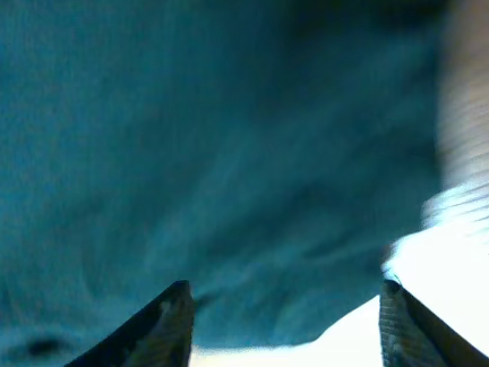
Prompt: teleop check: sideways distance from claw to the T-shirt at (x=181, y=116)?
(A) right: 4.8 centimeters
(B) left: 4.8 centimeters
Response: B

Prompt: What is the projected distance from the fingertips to the T-shirt at (x=181, y=116) along the approach direction?
(A) 9.1 centimeters
(B) 5.7 centimeters
Response: A

